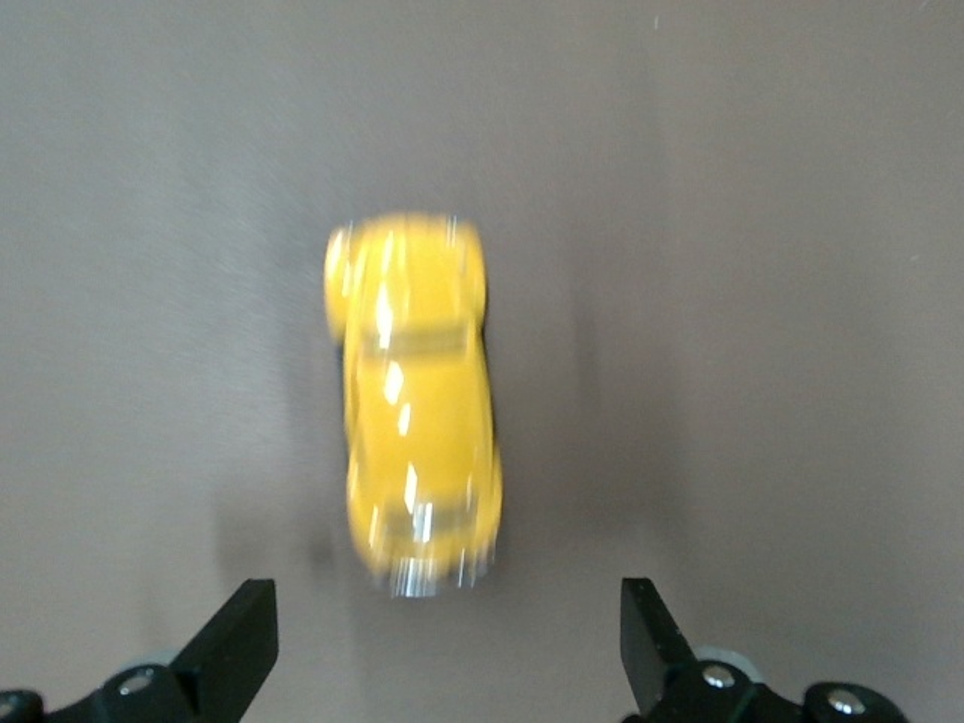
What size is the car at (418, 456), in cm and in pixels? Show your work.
Physical size ≈ 12.6 cm
Edges: (399, 215), (430, 595)
Apparent size = √((430 - 399)² + (595 - 215)²) = 381 px
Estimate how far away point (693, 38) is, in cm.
20.4
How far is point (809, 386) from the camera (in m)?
0.214
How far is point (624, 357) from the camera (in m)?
0.202
